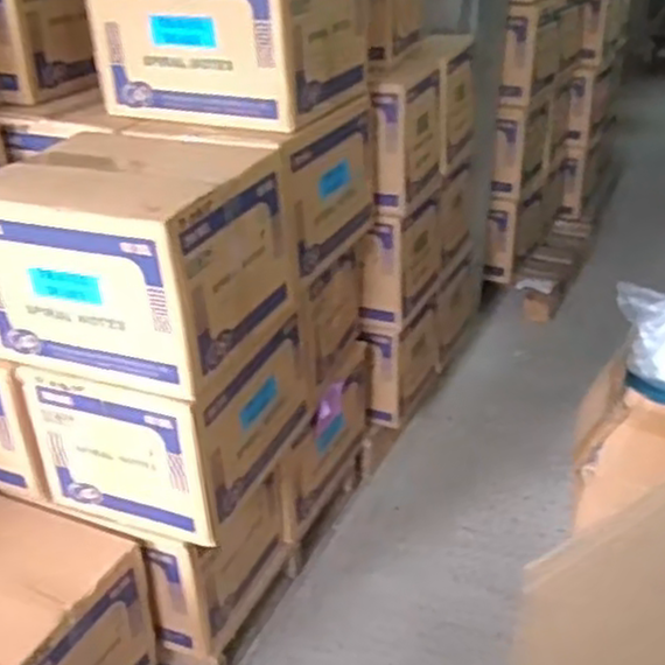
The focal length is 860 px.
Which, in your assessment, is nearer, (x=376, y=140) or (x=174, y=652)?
(x=174, y=652)

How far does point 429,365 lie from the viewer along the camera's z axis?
2541 millimetres

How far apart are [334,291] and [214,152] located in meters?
0.50

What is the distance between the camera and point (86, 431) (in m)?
1.52

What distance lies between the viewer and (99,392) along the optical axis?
1453mm

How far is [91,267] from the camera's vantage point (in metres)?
1.32

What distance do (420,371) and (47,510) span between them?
116.8 cm

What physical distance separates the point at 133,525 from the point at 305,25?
955 mm

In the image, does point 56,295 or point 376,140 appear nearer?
point 56,295

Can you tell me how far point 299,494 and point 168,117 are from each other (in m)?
0.87

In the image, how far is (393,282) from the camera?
6.971 ft

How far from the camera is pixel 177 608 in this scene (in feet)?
5.43

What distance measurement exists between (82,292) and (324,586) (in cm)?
97.5

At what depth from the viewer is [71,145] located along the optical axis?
1673mm

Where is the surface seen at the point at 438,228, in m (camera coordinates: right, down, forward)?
(0.294, -0.291, 2.381)

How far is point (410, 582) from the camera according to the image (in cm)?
200.1

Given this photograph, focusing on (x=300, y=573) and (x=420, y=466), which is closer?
(x=300, y=573)

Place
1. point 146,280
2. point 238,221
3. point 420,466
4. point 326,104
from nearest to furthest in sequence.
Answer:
point 146,280 < point 238,221 < point 326,104 < point 420,466

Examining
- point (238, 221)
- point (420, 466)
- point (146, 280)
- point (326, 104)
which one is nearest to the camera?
point (146, 280)

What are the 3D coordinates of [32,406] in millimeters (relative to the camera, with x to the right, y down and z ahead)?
(-538, 133, 1539)

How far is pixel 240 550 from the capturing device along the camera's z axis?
1.72 m

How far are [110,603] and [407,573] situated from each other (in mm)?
789

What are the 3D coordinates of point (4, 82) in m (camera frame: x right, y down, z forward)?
(-0.699, -0.533, 1.833)
